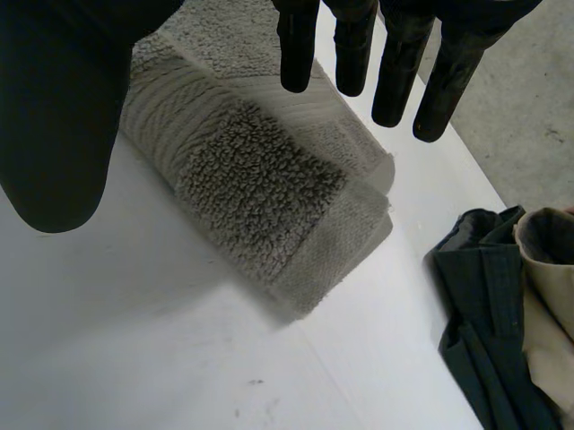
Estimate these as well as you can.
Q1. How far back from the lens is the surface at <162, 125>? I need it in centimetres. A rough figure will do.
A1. 13 cm

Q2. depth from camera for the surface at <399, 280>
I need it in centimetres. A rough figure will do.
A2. 24 cm

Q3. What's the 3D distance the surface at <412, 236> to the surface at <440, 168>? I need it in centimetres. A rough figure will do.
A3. 17 cm

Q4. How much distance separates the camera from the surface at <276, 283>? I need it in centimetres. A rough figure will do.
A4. 14 cm

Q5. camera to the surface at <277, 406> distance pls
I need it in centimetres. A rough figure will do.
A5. 14 cm

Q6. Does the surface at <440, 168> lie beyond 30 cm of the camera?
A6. yes

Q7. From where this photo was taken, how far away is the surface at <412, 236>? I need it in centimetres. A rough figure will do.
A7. 28 cm

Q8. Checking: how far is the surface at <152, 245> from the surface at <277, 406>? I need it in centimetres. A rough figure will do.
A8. 8 cm

